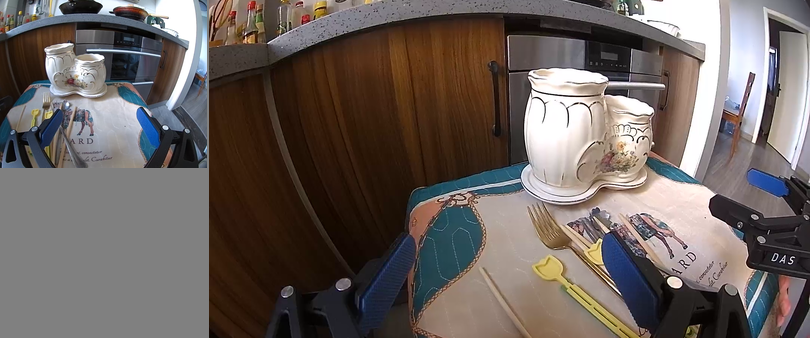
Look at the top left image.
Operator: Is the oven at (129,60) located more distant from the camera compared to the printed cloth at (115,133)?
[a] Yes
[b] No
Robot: a
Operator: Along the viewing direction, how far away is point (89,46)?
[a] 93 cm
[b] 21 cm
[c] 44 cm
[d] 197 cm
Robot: c
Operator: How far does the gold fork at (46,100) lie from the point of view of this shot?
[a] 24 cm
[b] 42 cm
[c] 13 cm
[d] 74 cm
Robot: a
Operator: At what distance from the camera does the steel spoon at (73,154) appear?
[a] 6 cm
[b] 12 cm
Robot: b
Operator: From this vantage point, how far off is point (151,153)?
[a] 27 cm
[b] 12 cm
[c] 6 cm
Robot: b
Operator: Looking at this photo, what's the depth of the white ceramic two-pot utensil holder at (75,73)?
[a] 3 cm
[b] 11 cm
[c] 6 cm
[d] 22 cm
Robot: d
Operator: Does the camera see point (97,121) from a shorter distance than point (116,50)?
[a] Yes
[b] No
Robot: a
